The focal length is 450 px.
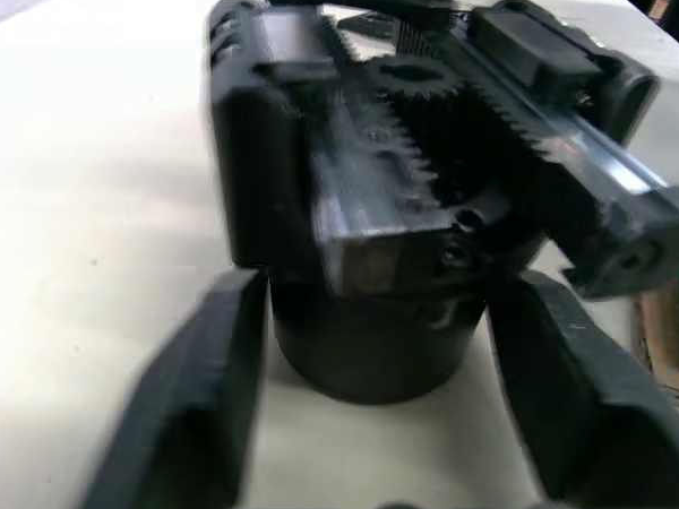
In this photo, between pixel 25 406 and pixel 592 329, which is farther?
pixel 25 406

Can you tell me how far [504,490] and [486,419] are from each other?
0.01 m

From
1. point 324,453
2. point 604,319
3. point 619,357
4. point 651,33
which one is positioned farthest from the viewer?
point 651,33

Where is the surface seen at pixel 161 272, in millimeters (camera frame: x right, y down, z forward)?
(-46, 5, 115)

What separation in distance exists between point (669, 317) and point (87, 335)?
0.14 meters

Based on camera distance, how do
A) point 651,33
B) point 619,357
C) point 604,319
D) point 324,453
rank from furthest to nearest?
point 651,33 > point 604,319 > point 324,453 > point 619,357

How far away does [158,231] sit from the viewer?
12.6 cm

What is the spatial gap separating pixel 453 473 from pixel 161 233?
0.10 m

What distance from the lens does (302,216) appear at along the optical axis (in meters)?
0.06

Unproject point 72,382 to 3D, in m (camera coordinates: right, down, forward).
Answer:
(-0.055, 0.027, 0.092)

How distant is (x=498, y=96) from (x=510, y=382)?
0.158ft

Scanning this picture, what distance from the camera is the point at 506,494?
0.08 m

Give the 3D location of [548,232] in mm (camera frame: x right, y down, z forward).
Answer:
(28, -3, 60)

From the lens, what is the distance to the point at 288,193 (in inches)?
2.42

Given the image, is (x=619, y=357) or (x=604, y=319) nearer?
(x=619, y=357)

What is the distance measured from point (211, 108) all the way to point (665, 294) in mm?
122

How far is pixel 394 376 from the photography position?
0.270 ft

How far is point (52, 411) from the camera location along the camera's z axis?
87mm

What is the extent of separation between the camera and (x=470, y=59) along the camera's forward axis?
0.08m

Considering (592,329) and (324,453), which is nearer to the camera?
(592,329)

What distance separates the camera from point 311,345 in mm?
83

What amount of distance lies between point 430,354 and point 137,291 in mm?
74

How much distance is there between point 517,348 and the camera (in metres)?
0.08
